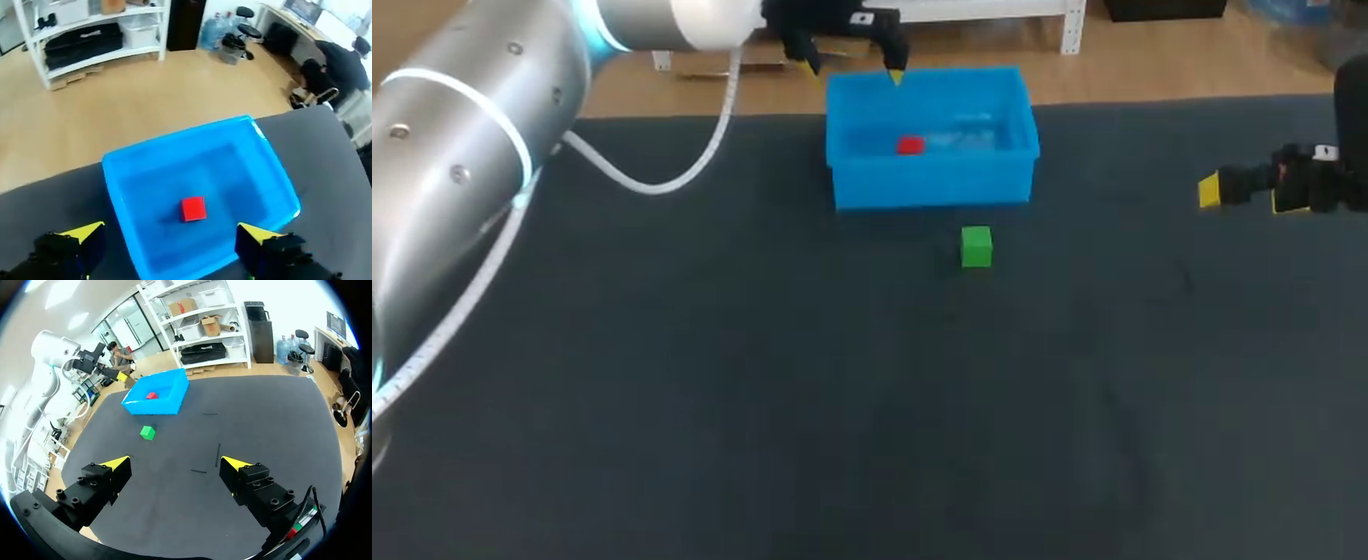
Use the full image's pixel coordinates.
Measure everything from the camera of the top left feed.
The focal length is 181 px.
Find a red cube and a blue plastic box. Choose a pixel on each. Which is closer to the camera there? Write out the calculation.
Red cube: at (194, 210), depth ≈ 22.5 cm
Blue plastic box: at (117, 208), depth ≈ 17.9 cm
Comparison: 17.9 < 22.5
Closer to the camera: blue plastic box
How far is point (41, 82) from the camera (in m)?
1.305
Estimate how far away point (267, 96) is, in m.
1.497
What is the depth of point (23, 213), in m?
0.220
